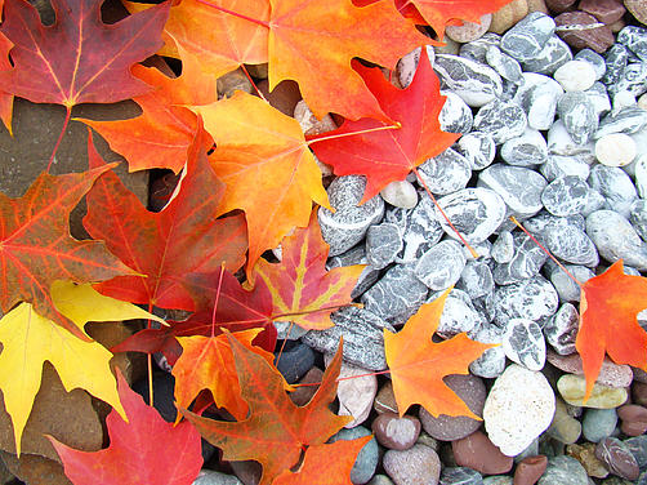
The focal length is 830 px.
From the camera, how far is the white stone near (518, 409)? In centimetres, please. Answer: approximately 55.4 cm
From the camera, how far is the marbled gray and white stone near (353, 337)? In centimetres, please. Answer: approximately 55.5 cm
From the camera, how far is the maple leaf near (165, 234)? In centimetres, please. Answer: approximately 48.0 cm
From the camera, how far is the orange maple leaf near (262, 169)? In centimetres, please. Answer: approximately 49.4 cm
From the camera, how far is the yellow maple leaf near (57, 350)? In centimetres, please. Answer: approximately 47.6 cm
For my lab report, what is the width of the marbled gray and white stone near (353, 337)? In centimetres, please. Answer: approximately 3.6 cm
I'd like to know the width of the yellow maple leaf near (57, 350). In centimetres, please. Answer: approximately 8.9 cm
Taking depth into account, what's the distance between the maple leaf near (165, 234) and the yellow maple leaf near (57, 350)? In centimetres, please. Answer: approximately 9.1 cm
